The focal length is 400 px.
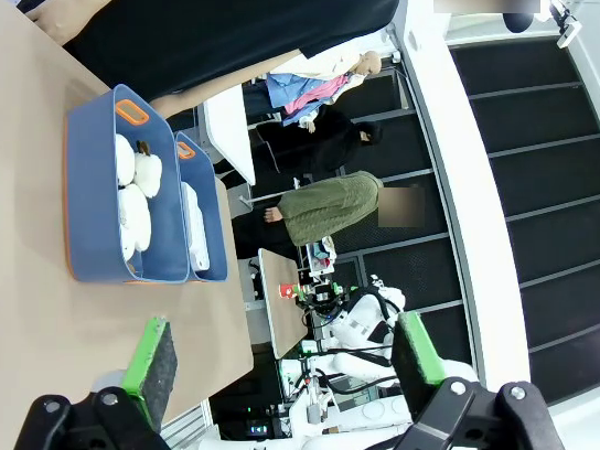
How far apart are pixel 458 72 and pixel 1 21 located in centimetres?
449.5

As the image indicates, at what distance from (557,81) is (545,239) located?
1.890 meters

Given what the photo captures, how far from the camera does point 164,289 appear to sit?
720 mm

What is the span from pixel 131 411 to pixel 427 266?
4236 millimetres

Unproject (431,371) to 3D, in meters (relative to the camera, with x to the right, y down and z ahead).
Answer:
(0.040, 0.045, 0.112)

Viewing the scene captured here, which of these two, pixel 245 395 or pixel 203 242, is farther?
pixel 245 395

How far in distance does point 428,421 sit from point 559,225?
4.517 meters

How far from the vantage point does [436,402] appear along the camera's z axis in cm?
9.6

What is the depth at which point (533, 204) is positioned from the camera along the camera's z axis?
12.287 feet

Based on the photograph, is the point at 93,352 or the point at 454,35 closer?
the point at 93,352

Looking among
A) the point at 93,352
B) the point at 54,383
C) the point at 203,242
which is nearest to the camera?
the point at 54,383

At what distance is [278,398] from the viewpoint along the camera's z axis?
2115mm

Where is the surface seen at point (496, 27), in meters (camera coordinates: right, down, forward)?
(2.262, -2.231, 3.780)

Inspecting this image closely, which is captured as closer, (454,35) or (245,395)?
(245,395)

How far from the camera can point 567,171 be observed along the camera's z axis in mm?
3706

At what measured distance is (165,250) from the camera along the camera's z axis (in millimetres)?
645

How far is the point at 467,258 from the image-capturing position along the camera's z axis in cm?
379.2

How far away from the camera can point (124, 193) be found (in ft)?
1.844

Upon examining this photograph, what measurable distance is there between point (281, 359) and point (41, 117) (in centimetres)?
199.3

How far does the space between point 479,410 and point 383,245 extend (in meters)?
4.146

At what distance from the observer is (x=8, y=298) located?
0.345 m

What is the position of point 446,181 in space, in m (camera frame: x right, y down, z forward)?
(1.517, -0.446, 3.947)

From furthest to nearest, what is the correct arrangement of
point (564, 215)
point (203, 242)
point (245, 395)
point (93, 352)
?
point (564, 215) > point (245, 395) > point (203, 242) > point (93, 352)
